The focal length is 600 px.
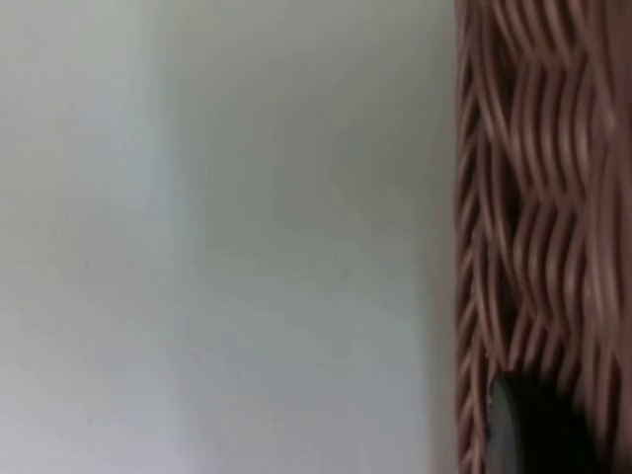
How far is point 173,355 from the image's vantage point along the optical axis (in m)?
0.17

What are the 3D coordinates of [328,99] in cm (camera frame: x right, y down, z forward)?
(0.2, -4.1, 16.7)

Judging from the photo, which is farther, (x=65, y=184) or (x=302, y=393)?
(x=302, y=393)

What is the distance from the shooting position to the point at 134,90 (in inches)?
5.98

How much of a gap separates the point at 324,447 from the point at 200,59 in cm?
11.4

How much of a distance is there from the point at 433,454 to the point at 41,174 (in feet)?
0.45

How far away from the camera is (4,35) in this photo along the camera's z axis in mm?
141

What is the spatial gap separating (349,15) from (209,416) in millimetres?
116

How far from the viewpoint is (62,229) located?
0.498 ft

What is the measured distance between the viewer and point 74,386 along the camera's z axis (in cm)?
15.7

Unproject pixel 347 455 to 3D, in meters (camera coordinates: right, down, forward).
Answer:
(0.008, 0.062, 0.181)

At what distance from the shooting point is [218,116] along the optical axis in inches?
6.26

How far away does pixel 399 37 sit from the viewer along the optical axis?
166 mm

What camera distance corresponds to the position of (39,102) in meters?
0.15

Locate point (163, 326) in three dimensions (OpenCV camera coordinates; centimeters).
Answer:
(-4.2, 2.1, 16.3)

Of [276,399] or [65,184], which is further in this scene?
[276,399]

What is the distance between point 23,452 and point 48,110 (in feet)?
0.28

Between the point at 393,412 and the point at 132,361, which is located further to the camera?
the point at 393,412

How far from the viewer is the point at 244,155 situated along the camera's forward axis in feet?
0.53

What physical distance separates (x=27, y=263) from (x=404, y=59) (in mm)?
112

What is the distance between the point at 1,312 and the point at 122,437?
0.04 m
